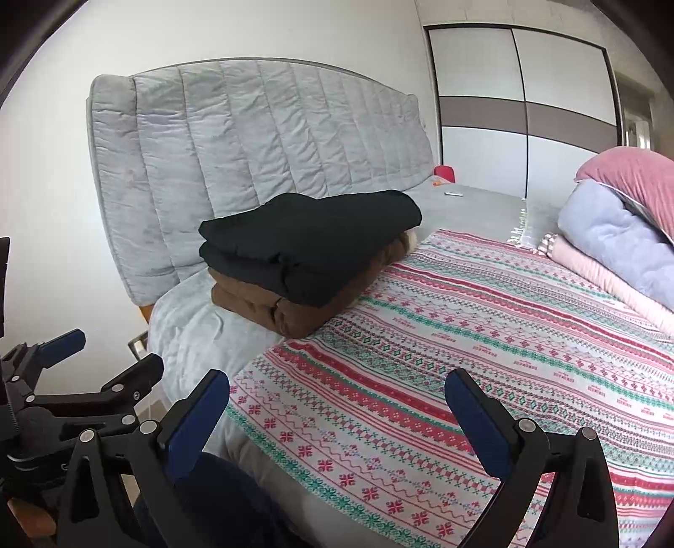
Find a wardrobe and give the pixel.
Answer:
(522, 114)

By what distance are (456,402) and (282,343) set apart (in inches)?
13.05

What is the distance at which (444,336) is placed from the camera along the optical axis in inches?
15.04

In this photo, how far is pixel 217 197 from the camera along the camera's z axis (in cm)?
55.7

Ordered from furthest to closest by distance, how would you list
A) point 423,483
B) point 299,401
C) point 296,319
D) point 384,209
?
point 384,209 → point 296,319 → point 299,401 → point 423,483

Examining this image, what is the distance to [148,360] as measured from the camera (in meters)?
0.118

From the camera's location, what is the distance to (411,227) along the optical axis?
0.544 m

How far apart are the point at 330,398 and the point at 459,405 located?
23.1cm

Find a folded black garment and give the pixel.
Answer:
(308, 245)

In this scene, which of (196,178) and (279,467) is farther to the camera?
(196,178)

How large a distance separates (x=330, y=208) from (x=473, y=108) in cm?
226.8

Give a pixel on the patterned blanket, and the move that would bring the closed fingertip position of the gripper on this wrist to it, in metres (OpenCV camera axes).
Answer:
(485,337), offset (0.233, 0.031, 0.236)

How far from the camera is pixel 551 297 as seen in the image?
1.386ft

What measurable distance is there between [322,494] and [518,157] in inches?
99.63

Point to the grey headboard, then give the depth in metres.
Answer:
[253, 152], 0.609 metres

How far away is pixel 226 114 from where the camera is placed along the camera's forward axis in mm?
523

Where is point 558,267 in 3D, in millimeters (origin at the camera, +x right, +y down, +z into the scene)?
(600, -76, 517)

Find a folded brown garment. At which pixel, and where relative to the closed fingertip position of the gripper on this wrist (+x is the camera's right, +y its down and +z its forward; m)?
(261,304), offset (-0.127, -0.022, 0.283)

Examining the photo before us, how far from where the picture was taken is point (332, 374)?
1.095ft

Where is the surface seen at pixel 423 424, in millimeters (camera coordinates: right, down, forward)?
(96, 146, 257)

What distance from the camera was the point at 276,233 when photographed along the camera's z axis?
36.0 cm
